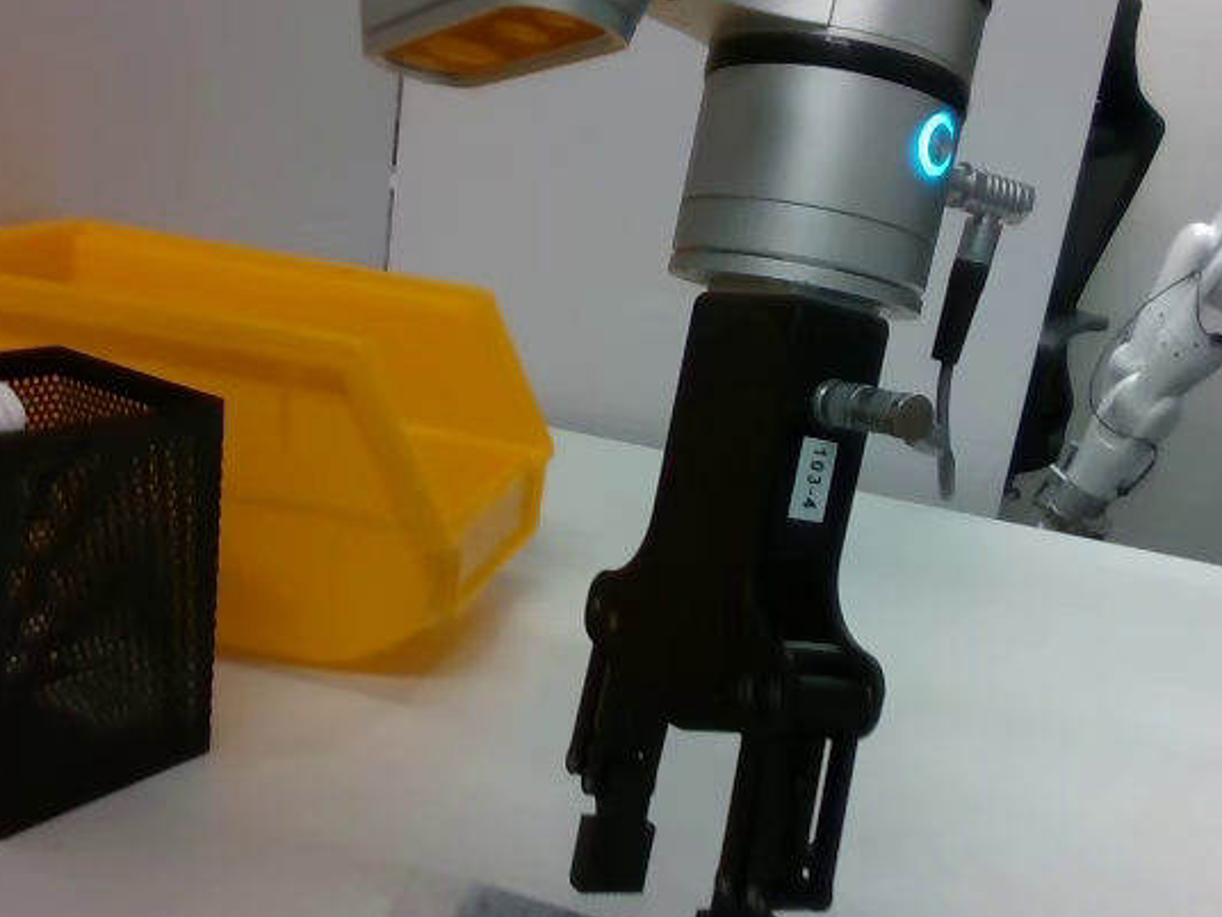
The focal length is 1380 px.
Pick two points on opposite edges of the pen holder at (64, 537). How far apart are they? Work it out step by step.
Physical span ~ 13.5 cm
Edge pixels: (67, 350), (67, 810)
Span in pixels = 810 - 350 = 460 px
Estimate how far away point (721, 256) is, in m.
0.275
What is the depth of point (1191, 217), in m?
2.471
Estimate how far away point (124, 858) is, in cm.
36.3
